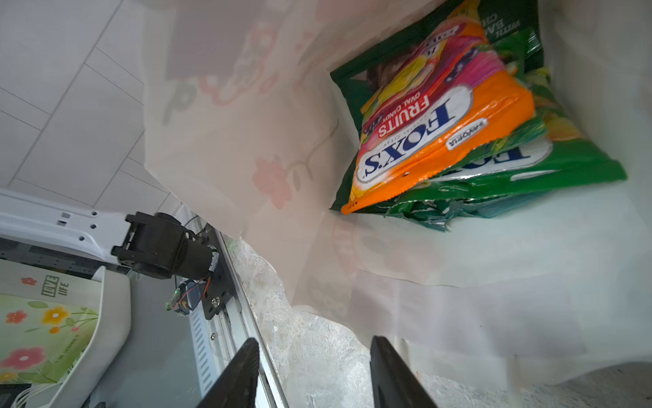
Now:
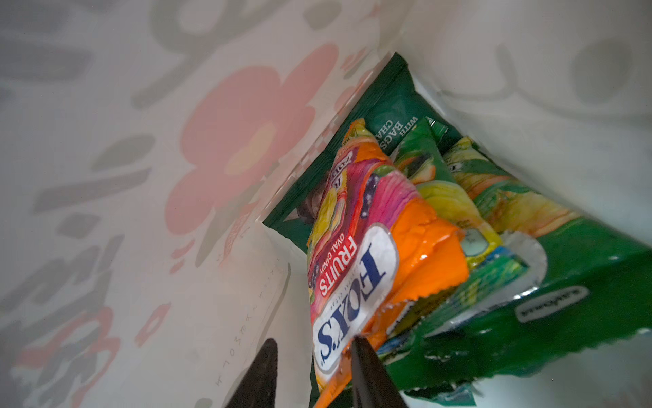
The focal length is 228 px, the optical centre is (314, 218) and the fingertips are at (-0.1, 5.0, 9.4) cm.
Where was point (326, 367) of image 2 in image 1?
[367, 178]
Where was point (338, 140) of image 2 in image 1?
[438, 15]
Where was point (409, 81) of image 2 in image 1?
out of view
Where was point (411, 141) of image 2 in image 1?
[506, 44]
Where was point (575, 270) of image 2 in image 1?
[562, 160]
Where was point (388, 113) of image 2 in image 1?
[500, 6]
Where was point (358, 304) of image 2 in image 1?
[420, 138]
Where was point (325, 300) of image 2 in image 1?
[381, 139]
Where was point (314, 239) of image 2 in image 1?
[383, 97]
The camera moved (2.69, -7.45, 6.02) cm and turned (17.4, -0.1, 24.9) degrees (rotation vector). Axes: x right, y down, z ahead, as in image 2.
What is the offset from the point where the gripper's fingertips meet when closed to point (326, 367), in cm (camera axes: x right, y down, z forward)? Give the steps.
Same point in image 1: (367, 178)
Lens distortion: small, but non-square pixels can throw off triangulation
Depth ≈ 13.1 cm
Right of the camera ≈ 0.7 cm
Down from the camera ≈ 7.9 cm
Offset = (right, down, depth) − fingertips = (0.7, 7.9, 13.1) − (-0.1, 5.0, 9.4) = (0.8, 2.9, 3.7) cm
Is that point where the fingertips would close? no
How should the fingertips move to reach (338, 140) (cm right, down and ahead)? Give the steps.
Same point in image 1: (438, 15)
Lens distortion: small, but non-square pixels can throw off triangulation
Depth ≈ 20.4 cm
Right of the camera ≈ 2.1 cm
Down from the camera ≈ -6.5 cm
Offset = (right, down, depth) − fingertips = (2.1, -6.5, 20.4) − (-0.1, 5.0, 9.4) = (2.2, -11.5, 11.0) cm
Is that point where the fingertips would close? no
